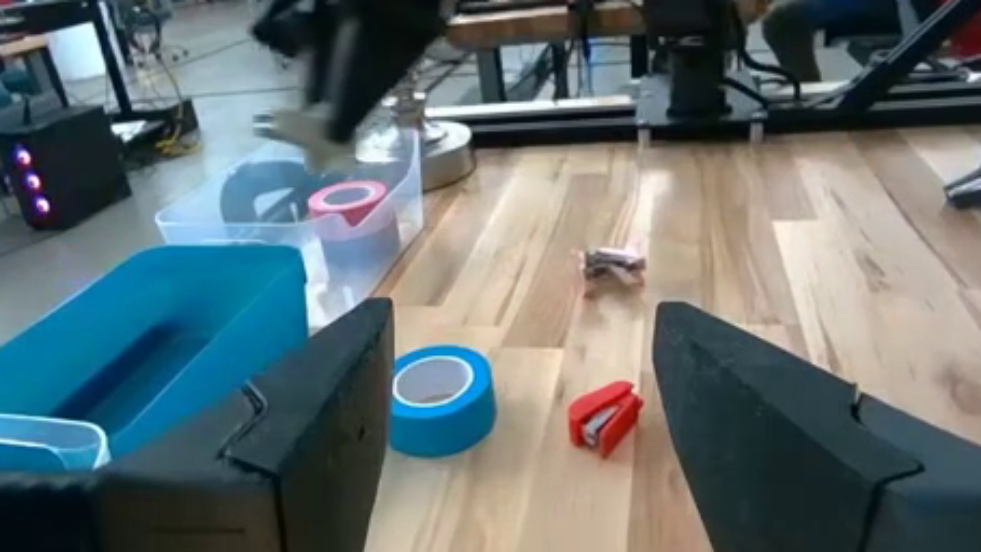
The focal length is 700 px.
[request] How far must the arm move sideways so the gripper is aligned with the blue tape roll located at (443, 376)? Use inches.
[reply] left: 0.9 in
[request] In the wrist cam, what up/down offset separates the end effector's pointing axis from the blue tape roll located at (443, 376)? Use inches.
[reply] down: 6.0 in
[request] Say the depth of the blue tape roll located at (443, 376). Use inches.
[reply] around 14.9 in
